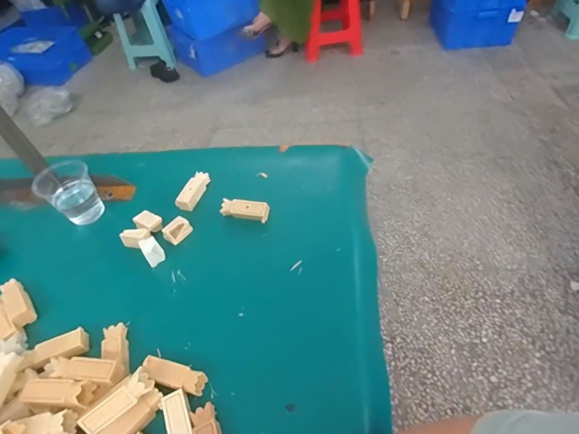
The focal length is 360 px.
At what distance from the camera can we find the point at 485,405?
0.96m

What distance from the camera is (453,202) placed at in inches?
55.29

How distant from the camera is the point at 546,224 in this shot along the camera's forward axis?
4.177 feet

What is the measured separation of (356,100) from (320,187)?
1.48 metres

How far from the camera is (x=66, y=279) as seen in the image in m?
0.48

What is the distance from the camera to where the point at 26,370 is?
0.36 m

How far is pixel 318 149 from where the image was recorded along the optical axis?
1.857 feet

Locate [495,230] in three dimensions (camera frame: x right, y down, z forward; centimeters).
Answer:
(73.8, 4.9, 129.1)

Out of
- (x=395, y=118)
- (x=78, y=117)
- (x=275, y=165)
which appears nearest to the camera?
(x=275, y=165)

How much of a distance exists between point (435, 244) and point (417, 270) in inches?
5.39

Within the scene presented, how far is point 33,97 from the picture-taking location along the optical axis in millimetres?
2023

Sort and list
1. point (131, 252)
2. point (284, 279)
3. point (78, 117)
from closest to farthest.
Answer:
point (284, 279) < point (131, 252) < point (78, 117)

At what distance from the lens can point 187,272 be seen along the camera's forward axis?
440 millimetres

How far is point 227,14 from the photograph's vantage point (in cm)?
201.3

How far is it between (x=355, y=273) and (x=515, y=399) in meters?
0.86

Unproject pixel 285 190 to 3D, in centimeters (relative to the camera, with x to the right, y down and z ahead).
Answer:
(-0.5, -3.9, 52.4)

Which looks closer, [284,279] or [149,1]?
[284,279]

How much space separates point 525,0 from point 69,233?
218.8 centimetres

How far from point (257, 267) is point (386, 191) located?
115.7 cm

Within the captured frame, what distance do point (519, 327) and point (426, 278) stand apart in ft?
0.95

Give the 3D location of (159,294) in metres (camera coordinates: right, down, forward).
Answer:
(-0.155, 0.093, 0.429)

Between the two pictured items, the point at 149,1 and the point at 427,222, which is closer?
the point at 427,222

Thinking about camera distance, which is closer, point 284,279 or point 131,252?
point 284,279
